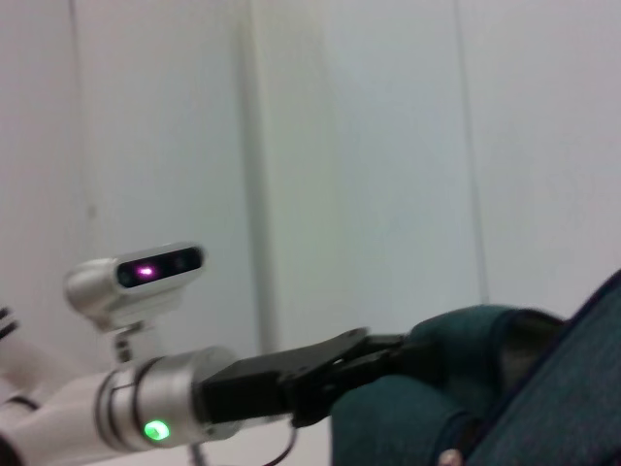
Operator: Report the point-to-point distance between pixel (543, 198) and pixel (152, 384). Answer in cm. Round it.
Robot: 45 cm.
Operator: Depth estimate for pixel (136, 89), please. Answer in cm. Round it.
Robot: 117 cm.
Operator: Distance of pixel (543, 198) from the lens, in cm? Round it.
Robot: 63 cm.
